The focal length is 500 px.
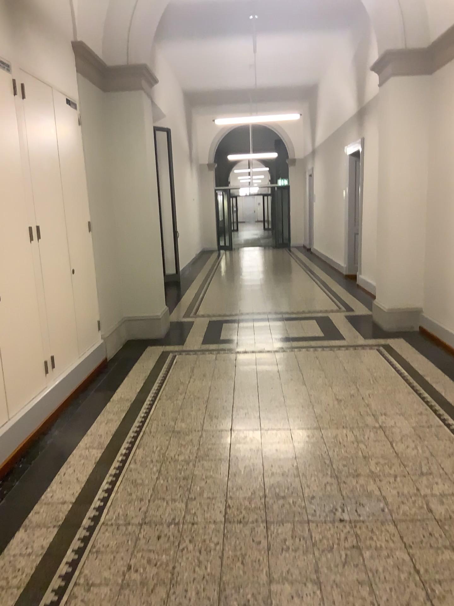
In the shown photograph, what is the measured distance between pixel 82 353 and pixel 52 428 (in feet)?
3.60

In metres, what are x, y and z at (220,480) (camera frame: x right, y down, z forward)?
(-0.03, 1.04, 2.84)

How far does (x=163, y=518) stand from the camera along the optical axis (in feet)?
8.21

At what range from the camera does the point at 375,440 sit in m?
3.25

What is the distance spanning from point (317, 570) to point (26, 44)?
3676mm

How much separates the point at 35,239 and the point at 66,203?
76 cm

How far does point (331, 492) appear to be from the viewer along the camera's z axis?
268 cm

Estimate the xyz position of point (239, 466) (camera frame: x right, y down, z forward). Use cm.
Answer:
(8, 101, 299)

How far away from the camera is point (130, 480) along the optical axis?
9.41 feet

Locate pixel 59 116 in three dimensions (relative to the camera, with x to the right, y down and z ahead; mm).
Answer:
(-1365, -1473, 4109)

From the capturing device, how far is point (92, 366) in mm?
4863

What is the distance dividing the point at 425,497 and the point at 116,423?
2108mm

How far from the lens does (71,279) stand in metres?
4.35

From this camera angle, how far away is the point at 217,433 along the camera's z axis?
3438mm

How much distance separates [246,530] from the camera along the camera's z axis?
7.83ft

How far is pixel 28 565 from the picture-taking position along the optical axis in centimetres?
220

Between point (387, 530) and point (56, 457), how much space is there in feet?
6.59

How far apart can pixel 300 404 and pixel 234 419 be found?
563 mm
